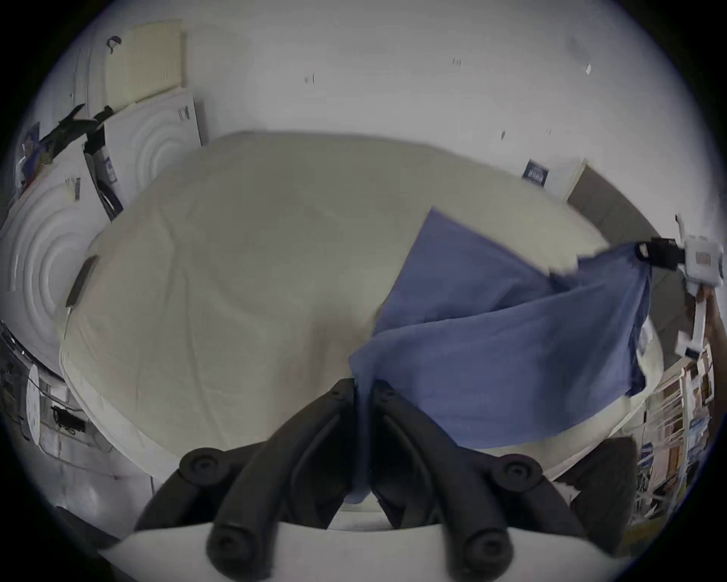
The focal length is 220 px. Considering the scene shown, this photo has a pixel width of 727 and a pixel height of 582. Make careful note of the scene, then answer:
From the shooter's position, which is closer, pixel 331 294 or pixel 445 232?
pixel 331 294

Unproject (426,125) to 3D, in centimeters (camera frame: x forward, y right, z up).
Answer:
(79.1, 29.7, 78.5)

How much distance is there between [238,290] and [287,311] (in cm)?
7.6

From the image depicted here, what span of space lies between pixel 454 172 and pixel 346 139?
1.492 ft

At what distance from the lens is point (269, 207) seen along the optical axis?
1.163 feet

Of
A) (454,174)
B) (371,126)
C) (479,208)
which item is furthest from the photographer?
(371,126)

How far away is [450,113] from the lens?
28.64 inches

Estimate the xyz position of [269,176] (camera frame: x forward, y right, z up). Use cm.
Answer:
(43.5, -22.5, 27.6)

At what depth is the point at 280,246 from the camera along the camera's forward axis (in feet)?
0.973

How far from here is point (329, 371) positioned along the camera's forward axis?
203 millimetres

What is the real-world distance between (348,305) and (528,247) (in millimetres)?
446

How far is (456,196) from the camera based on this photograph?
1.585ft

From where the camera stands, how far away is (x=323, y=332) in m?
0.227

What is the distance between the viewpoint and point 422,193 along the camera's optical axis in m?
0.455

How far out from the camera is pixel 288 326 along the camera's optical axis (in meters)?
0.227

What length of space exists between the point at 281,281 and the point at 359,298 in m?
0.101

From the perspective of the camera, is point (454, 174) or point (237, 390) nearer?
point (237, 390)

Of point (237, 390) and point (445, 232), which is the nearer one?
point (237, 390)

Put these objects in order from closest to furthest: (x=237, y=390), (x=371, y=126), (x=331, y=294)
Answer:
(x=237, y=390), (x=331, y=294), (x=371, y=126)

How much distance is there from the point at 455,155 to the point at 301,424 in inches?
45.46

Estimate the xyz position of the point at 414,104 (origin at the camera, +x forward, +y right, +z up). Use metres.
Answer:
(0.719, 0.230, 0.856)

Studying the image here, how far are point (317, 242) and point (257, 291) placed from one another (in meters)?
0.113

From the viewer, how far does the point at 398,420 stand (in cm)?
7.4
